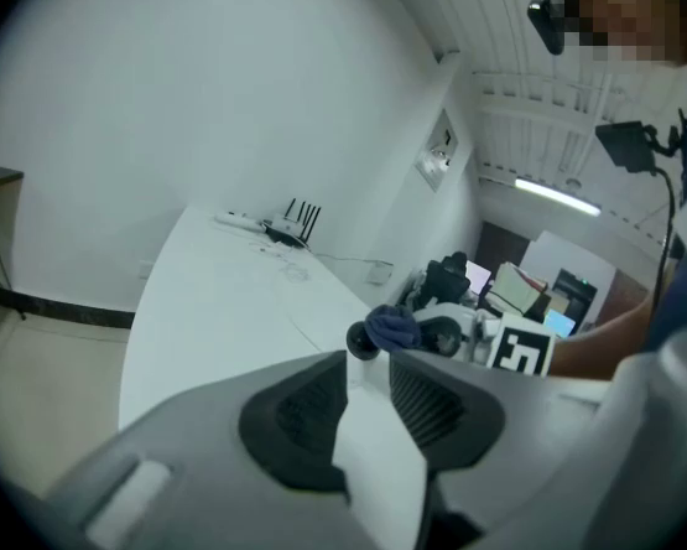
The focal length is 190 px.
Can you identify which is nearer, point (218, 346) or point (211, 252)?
point (218, 346)

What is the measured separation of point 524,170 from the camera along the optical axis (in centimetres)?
182.5

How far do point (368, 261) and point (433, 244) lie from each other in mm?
1423

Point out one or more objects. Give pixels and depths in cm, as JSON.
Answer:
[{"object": "cloth", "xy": [395, 326], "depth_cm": 23.7}]

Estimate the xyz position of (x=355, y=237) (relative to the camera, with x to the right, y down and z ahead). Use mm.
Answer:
(93, -288, 1399)

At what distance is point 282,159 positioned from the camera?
35.18 inches

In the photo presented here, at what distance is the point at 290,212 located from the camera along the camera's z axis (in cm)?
108.1

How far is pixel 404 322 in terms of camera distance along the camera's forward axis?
0.235m

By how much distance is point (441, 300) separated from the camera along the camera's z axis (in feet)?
6.407

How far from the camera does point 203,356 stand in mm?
235

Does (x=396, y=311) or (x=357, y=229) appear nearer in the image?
(x=396, y=311)

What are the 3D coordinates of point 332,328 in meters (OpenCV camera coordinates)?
(-0.028, 0.132, 0.452)

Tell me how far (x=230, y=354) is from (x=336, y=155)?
1186 mm

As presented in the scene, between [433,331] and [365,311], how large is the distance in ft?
1.262

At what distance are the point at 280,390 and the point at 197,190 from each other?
1.055m

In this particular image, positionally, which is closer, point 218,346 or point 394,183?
point 218,346

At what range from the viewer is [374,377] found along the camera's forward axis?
0.353 m

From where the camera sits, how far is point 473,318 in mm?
208
